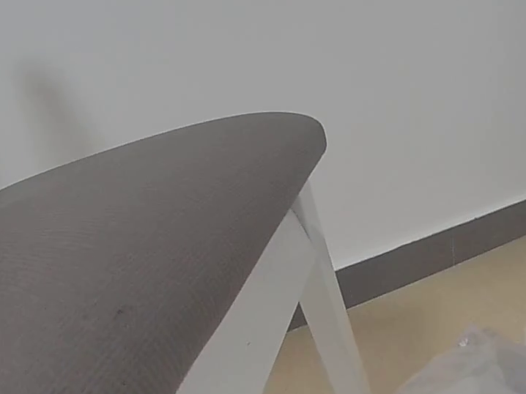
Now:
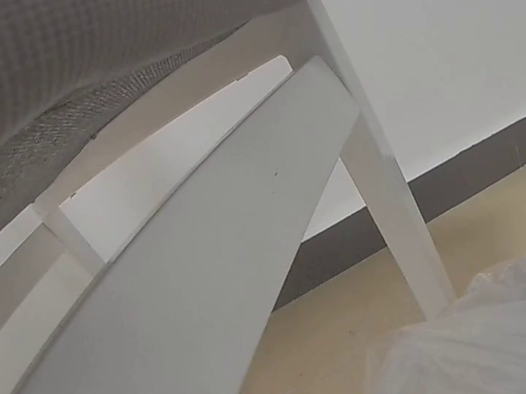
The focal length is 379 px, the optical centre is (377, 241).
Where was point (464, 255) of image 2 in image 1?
[387, 341]
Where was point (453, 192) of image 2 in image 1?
[383, 282]
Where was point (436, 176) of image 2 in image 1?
[368, 267]
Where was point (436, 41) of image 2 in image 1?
[397, 144]
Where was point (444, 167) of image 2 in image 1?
[378, 259]
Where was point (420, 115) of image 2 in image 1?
[369, 208]
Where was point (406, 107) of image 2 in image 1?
[358, 199]
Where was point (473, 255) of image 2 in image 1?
[395, 344]
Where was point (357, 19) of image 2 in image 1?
[329, 112]
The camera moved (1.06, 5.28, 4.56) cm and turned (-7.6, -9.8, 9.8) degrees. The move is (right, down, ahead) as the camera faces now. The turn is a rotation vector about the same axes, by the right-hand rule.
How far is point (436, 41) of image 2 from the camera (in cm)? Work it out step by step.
Same point in image 1: (397, 144)
Lens distortion: too large to triangulate
Estimated depth ≈ 54.0 cm
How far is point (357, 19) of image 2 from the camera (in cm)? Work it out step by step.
Same point in image 1: (329, 112)
Lens distortion: too large to triangulate
Estimated depth ≈ 49.2 cm
